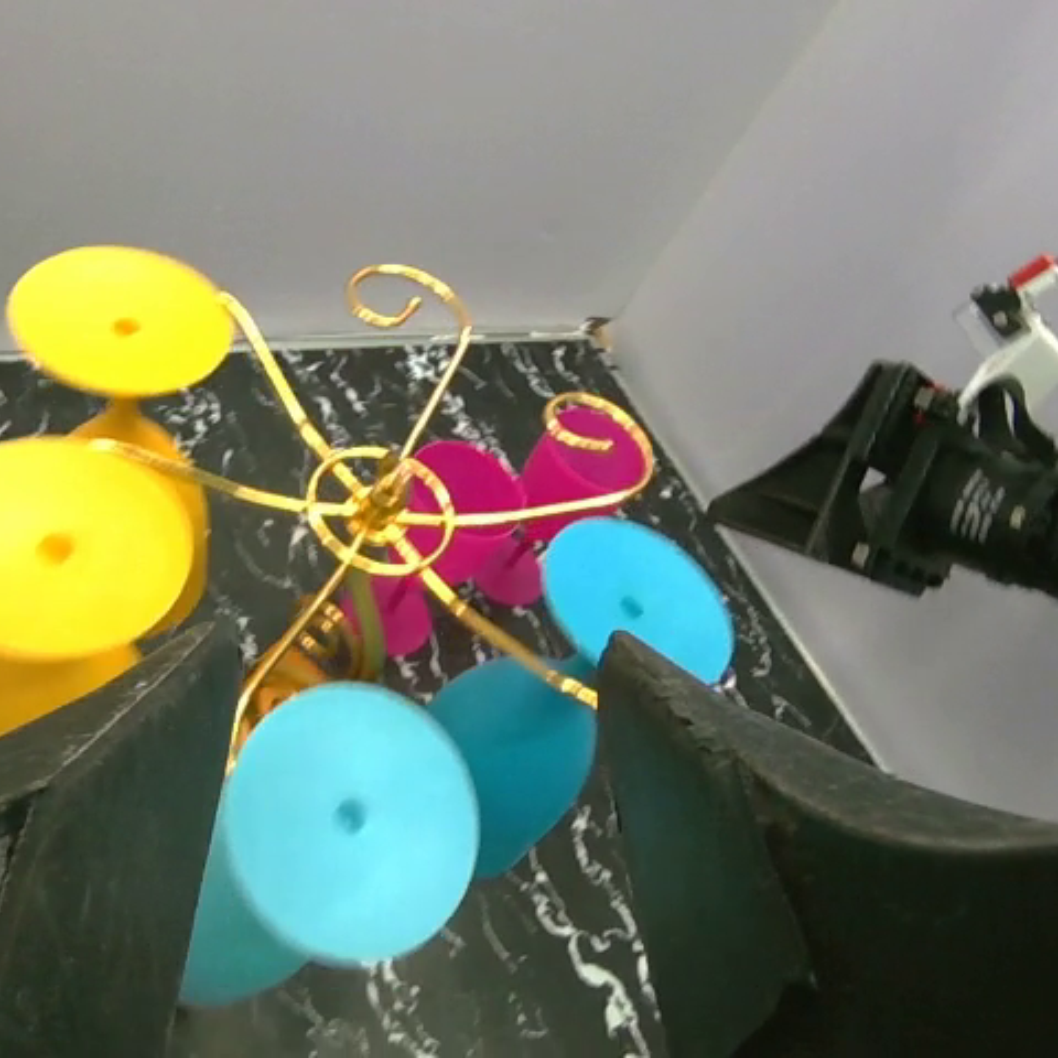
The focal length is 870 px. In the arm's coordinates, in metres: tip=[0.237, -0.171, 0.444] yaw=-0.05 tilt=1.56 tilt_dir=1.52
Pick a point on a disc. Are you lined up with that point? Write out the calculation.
Disc: at (120, 320)
Where the gripper would land, going straight down: (269, 846)
Gap right in the image ≈ -0.078 m
Gap up in the image ≈ 0.168 m
Image right, in the arm's axes = (cos(yaw), sin(yaw)) = (cos(-0.05), sin(-0.05)) = (0.999, -0.050)
Image up, in the arm's axes = (-sin(yaw), cos(yaw)) = (0.050, 0.999)
Move = gap right × image right + gap up × image up = -0.078 × (0.999, -0.050) + 0.168 × (0.050, 0.999) = (-0.070, 0.172) m
Target = tip + move = (0.237, -0.171) + (-0.070, 0.172) = (0.167, 0.001) m
Length of the move = √((-0.070)² + 0.172²) = 0.186 m
Lined up (within 0.02 m)? 0.186 ≥ 0.02, so no
